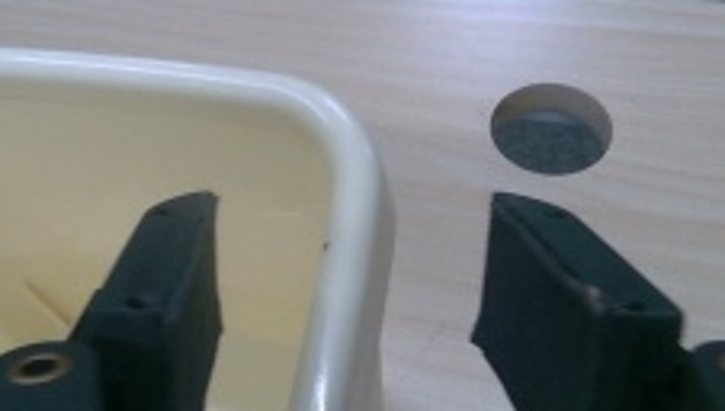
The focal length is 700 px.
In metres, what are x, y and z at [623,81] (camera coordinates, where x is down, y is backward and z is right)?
(-0.054, -0.319, 0.113)

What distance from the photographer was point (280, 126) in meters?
0.14

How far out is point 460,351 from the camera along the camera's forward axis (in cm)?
25.9

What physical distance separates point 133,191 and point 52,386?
0.426 feet

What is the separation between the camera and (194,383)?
79 millimetres

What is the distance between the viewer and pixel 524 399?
0.09 m

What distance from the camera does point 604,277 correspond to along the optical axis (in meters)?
0.08

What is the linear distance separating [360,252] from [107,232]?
116 millimetres

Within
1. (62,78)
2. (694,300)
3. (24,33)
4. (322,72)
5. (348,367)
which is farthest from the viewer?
(24,33)

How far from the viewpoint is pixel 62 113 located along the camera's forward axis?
16.2cm

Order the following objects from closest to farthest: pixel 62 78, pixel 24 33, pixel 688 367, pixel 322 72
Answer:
pixel 688 367, pixel 62 78, pixel 322 72, pixel 24 33

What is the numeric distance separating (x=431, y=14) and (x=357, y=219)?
25.2 centimetres

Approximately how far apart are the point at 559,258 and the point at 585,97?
24.9 centimetres

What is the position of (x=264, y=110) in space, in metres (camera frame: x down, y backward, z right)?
(-0.019, -0.142, -0.020)

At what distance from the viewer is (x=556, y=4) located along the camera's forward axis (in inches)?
13.64

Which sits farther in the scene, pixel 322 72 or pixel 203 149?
pixel 322 72

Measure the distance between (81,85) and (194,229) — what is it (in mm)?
80

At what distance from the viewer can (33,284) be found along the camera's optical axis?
0.24 meters

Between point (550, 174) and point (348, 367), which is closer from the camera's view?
point (348, 367)

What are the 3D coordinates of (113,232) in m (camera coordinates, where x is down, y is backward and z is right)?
(0.008, -0.205, -0.075)

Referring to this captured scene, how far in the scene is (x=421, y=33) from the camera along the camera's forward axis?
1.132 feet

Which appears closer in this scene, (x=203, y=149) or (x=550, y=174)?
(x=203, y=149)

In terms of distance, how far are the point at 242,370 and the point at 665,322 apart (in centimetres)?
20.0
